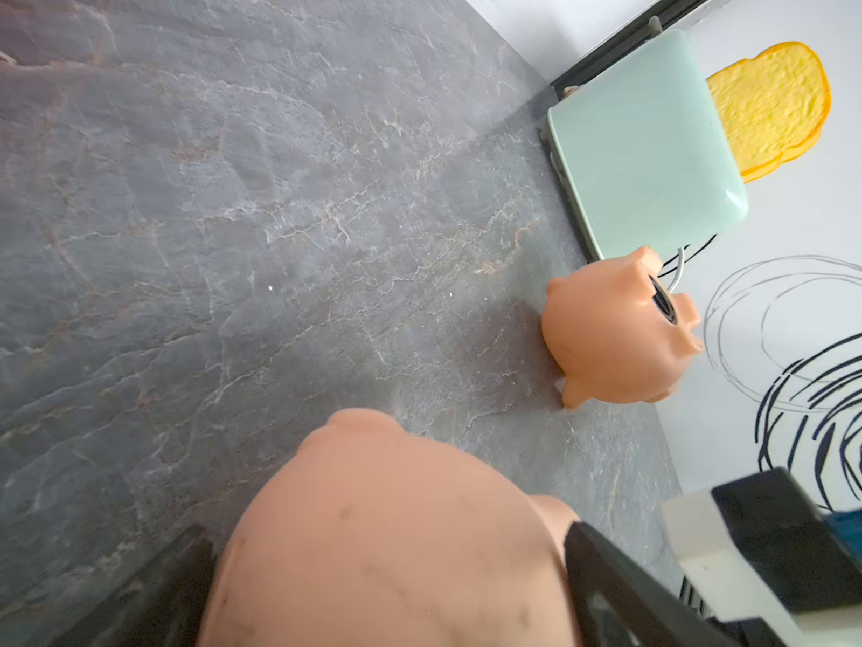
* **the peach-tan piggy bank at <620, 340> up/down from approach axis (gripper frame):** down by 4.5 cm
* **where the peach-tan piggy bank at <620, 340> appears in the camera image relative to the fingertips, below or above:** above
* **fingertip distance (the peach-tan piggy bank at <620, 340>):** 25.7 cm
